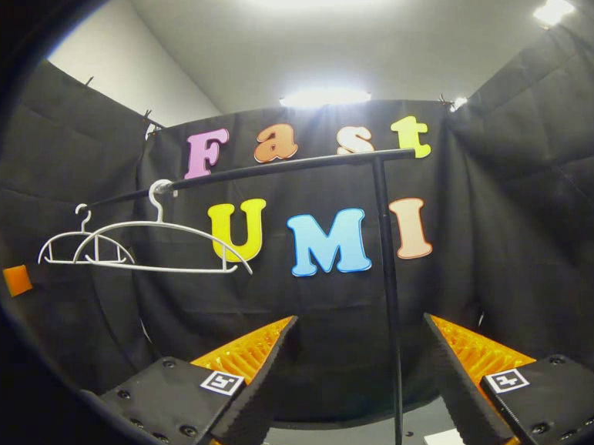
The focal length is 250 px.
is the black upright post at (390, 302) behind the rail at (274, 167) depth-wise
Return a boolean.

false

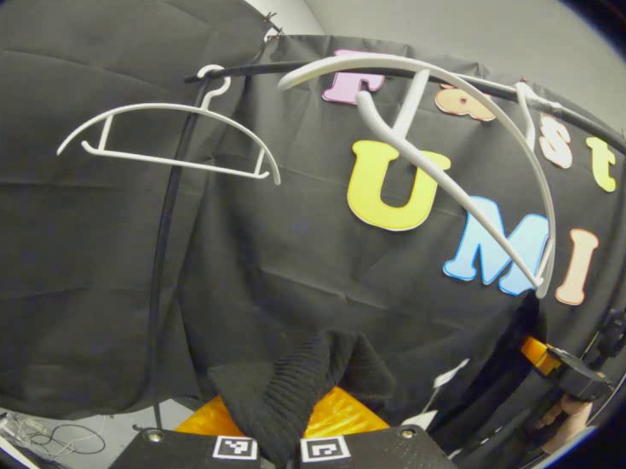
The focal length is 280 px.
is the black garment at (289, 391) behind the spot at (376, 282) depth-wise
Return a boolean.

false

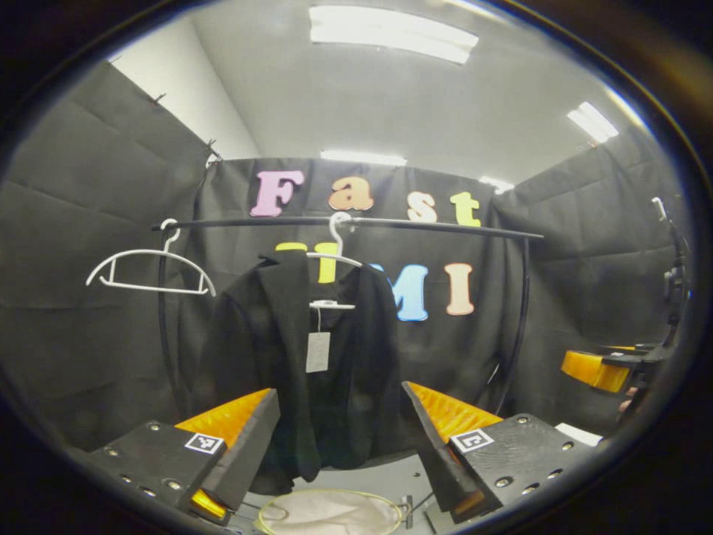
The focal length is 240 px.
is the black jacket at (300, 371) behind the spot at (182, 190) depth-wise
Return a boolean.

false

